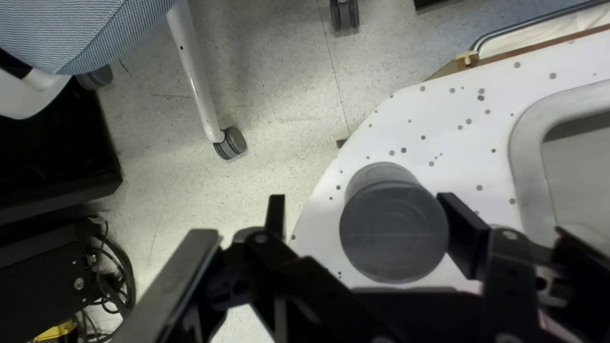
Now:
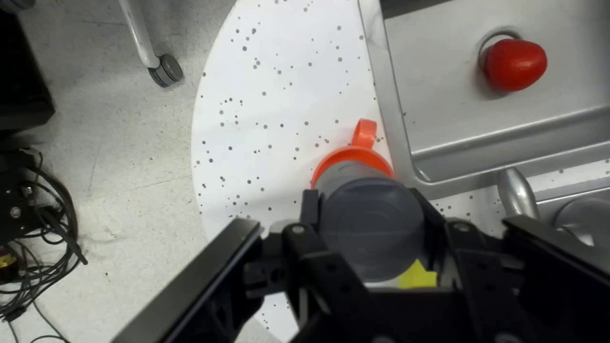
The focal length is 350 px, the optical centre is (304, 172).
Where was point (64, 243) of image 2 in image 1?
[120, 312]
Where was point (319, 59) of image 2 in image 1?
hidden
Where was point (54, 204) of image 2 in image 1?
[115, 271]
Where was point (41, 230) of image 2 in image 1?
[101, 299]
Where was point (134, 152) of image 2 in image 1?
[194, 222]
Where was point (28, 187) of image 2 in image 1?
[93, 255]
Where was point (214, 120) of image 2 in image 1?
hidden
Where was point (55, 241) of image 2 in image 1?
[113, 310]
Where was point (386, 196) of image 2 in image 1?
moved
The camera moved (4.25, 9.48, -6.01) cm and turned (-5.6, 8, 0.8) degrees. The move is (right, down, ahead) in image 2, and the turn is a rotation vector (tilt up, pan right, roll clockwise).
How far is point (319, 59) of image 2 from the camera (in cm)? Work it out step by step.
Same point in image 1: hidden, so can't triangulate
Depth ~ 26.2 cm
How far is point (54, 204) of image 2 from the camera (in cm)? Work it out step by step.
Same point in image 1: (115, 271)
Lens distortion: small
Corrected for the turn = (115, 271) rotated by (5.6, -8, -0.8) degrees = (53, 245)
Disparity in y = 245 - 204 = 41 px
Pixels from centre = 245 - 172 = 73 px
Depth = (focal length * move down - pixels from centre * move ahead) / disparity = (350 * 9.48 - 73 * (-6.01)) / 41 = (3318 - (-438.73)) / 41 = 3756.73 / 41 = 91.6 cm
